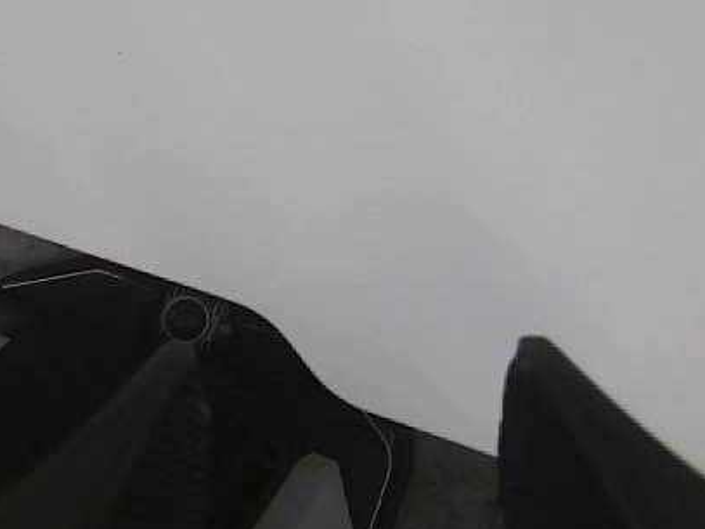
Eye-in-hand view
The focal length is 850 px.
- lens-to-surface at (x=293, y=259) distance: 0.354 m
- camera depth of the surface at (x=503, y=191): 0.345 m
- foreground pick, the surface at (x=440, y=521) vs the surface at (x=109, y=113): the surface at (x=109, y=113)
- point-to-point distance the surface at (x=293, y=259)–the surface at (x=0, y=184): 0.132 m
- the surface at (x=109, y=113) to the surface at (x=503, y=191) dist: 0.170 m
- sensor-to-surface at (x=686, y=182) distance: 0.338 m
